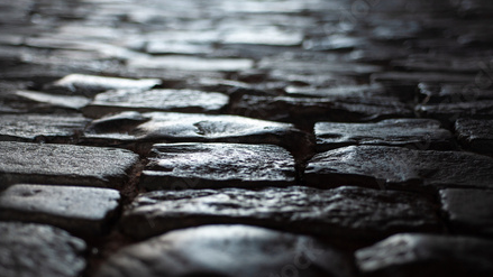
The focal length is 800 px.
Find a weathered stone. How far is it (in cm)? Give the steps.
Position in the image: (283, 211)
Edges: (126, 211), (436, 215)
Apparent size = √((436 − 126)² + (215 − 211)²) = 310 px
True size ≈ 26.0 cm
Distance from the camera = focal length × true size ÷ apparent size = 800 × 26.0 ÷ 310 = 67.1 cm
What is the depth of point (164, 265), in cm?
58.7
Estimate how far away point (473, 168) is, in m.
0.760
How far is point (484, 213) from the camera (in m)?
0.662
